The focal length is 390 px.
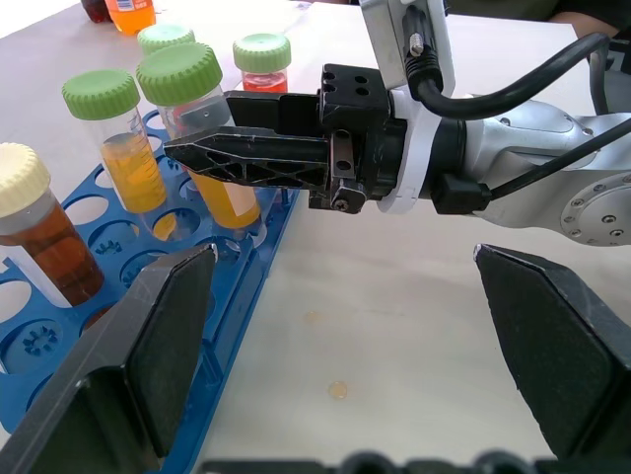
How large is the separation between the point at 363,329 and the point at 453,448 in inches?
2.95

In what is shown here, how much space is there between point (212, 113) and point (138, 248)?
85 mm

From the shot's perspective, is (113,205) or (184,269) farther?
(113,205)

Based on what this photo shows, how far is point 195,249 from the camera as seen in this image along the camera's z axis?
0.096 metres

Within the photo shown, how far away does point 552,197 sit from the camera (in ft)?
0.604

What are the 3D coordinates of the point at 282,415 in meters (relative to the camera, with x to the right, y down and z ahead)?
(-0.016, 0.088, 0.195)

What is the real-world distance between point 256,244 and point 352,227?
7.7 cm

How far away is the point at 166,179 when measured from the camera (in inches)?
9.82

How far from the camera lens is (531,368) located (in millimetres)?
79

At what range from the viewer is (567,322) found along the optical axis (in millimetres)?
69

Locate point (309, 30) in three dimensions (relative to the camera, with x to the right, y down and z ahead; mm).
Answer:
(-9, -306, 564)

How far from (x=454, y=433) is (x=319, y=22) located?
23.04 inches

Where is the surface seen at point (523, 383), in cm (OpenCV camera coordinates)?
(4.5, 3.1, 8.3)

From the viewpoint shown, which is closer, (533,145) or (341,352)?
(533,145)

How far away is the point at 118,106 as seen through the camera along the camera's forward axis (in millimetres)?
186

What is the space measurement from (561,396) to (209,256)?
81 millimetres

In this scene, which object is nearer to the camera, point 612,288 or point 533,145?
point 533,145

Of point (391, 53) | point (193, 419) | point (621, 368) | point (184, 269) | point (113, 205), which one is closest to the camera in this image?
point (621, 368)

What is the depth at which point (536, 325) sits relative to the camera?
0.255ft

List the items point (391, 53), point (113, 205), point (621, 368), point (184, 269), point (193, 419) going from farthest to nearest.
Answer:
point (113, 205) > point (193, 419) > point (391, 53) > point (184, 269) > point (621, 368)

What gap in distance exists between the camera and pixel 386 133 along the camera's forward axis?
167 mm

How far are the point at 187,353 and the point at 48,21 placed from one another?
0.740m

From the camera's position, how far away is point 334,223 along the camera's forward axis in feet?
0.946
